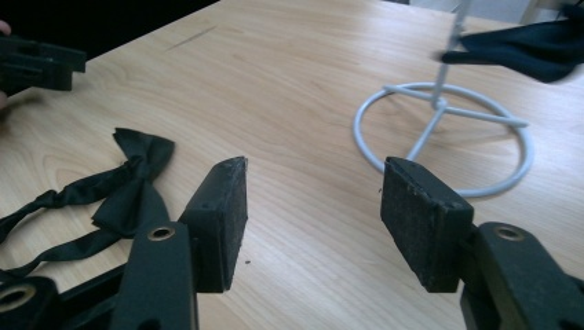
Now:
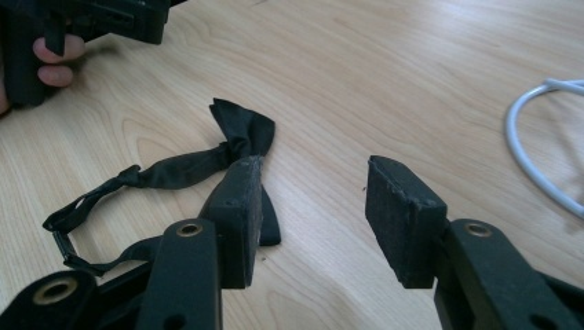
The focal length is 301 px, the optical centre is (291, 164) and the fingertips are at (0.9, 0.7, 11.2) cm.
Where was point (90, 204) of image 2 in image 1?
[7, 226]
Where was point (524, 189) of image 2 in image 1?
[360, 166]
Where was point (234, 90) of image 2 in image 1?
[145, 121]
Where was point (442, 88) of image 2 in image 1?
[312, 100]
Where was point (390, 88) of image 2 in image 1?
[271, 105]
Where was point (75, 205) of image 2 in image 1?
out of view
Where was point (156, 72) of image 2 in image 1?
[77, 114]
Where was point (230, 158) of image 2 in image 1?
[132, 173]
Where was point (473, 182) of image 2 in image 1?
[325, 166]
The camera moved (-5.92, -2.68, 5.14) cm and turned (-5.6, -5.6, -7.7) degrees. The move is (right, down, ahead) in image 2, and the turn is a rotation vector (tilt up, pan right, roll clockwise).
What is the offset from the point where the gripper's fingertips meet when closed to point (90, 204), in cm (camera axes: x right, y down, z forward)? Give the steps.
Same point in image 1: (7, 226)
Lens distortion: small
Corrected for the turn = (7, 226) rotated by (5.6, 5.6, 7.7) degrees = (57, 159)
Shift in y = 159 - 204 = -45 px
Pixels from centre = 159 - 164 = -5 px
Depth = (focal length * move down - pixels from centre * move ahead) / shift = (301 * (-2.68) - (-5) * 5.14) / (-45) = (-806.68 - (-25.7)) / (-45) = -780.98 / (-45) = 17.4 cm
Right of the camera: about -11.8 cm
Down from the camera: about 2.3 cm
Offset = (right, down, depth) - fingertips = (-11.8, 2.3, 17.4) - (0.9, 0.7, 11.2) = (-12.7, 1.6, 6.2) cm
Between the fingers? no
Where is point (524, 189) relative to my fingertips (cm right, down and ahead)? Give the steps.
Same point in image 1: (360, 166)
Lens distortion: small
Corrected for the turn = (360, 166) rotated by (5.6, 5.6, 7.7) degrees = (393, 148)
Shift in x = 393 - 524 = -131 px
Pixels from centre = 393 - 291 = 102 px
Depth = (focal length * move right - pixels from centre * move ahead) / shift = (301 * (-5.92) - 102 * 5.14) / (-131) = (-1781.92 - 524.28) / (-131) = -2306.2 / (-131) = 17.6 cm
Right of the camera: about 13.8 cm
Down from the camera: about 1.5 cm
Offset = (right, down, depth) - fingertips = (13.8, 1.5, 17.6) - (0.9, 0.7, 11.2) = (12.9, 0.8, 6.4) cm
Between the fingers? no
